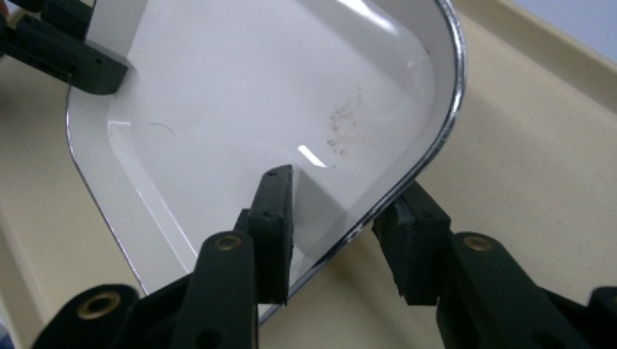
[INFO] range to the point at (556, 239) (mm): 117
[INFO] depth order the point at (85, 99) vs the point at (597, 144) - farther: point at (85, 99)
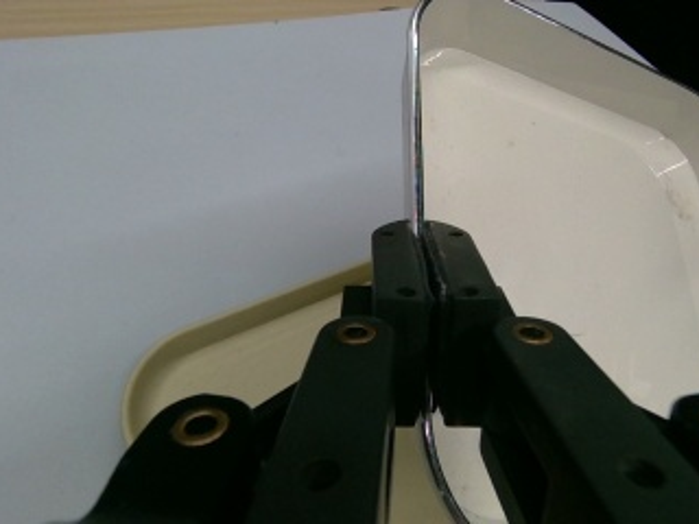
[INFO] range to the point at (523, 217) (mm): 168
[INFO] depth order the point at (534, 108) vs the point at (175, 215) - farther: point at (175, 215)
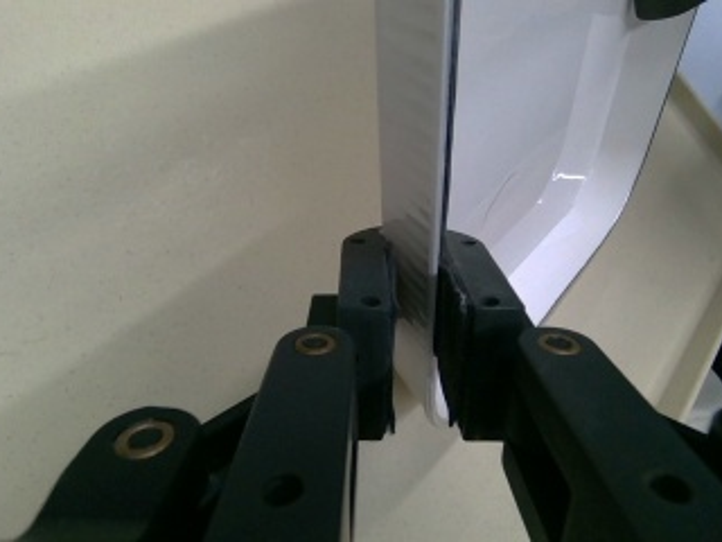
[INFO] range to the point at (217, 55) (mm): 165
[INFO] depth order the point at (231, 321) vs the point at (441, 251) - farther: point at (231, 321)
